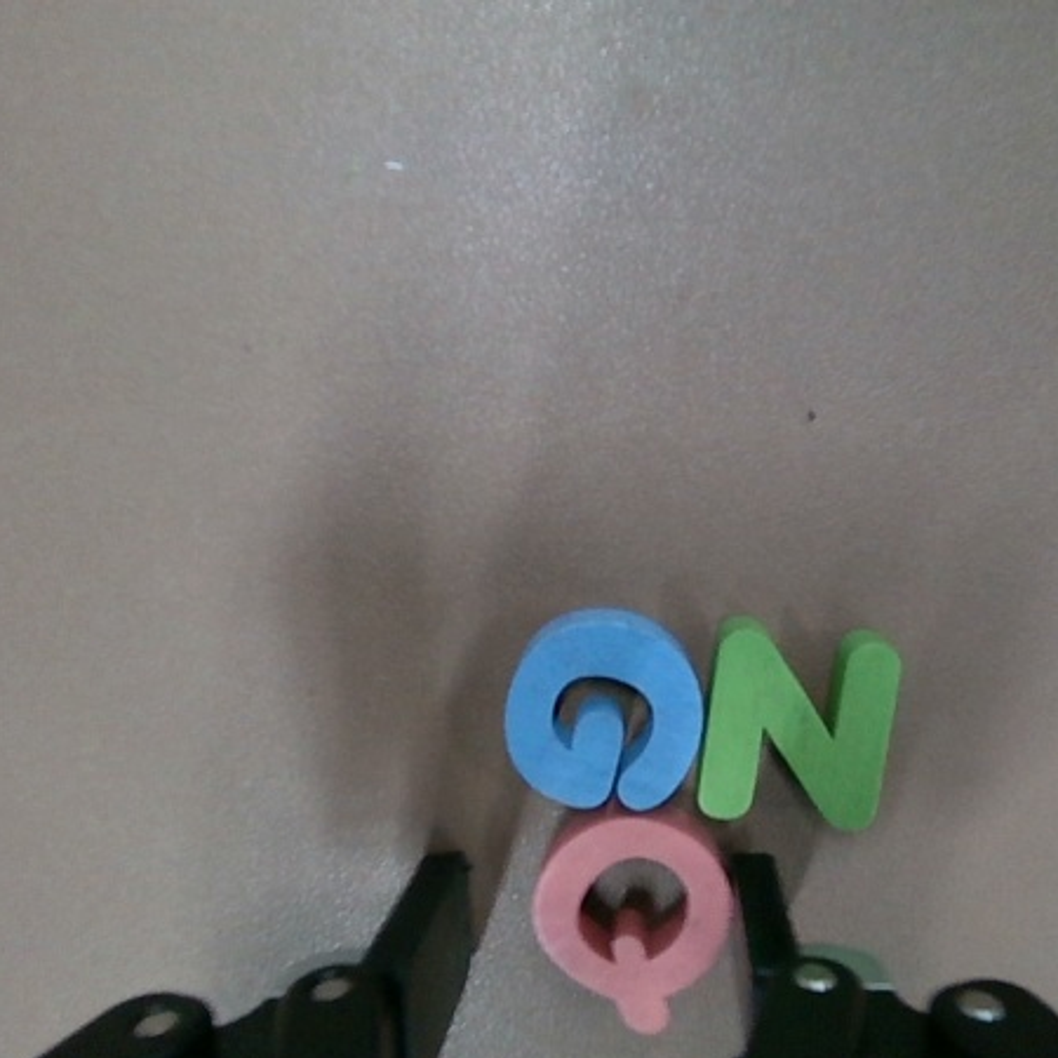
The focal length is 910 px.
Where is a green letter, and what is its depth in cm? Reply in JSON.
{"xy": [833, 753], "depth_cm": 14.4}
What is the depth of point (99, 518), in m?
0.143
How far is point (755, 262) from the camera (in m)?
0.140
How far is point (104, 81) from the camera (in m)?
0.132
